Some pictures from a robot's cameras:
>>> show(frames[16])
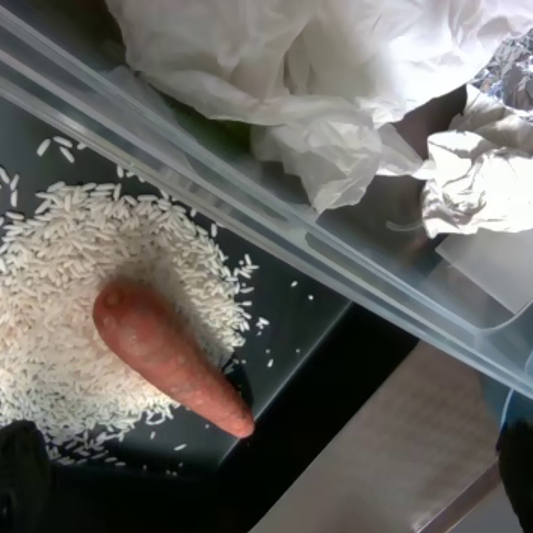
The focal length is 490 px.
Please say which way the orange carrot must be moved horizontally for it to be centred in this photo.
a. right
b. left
a
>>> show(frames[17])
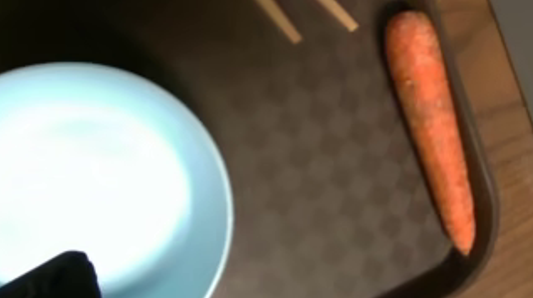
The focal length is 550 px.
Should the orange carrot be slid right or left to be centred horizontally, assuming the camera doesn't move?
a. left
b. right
a
